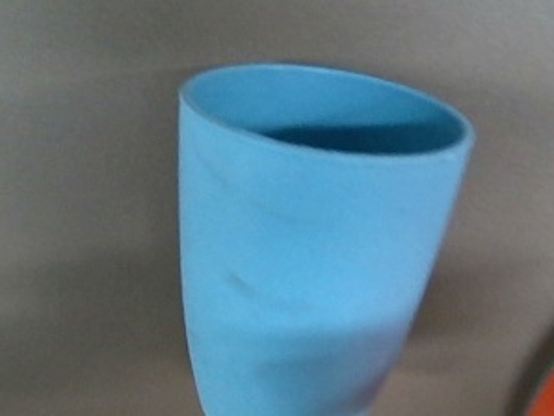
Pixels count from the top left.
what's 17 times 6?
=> 17 times 6 is 102.
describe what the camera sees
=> A light-blue cup stands out against a plain grey-brown surface, with a bit of something orange-red in the bottom right corner.
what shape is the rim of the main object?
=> The rim is round, seen as an oval from this angle.
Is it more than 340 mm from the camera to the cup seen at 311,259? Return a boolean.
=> False
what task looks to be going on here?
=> Probably reaching for a cup
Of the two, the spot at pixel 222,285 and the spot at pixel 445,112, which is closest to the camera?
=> The spot at pixel 222,285 is nearer.
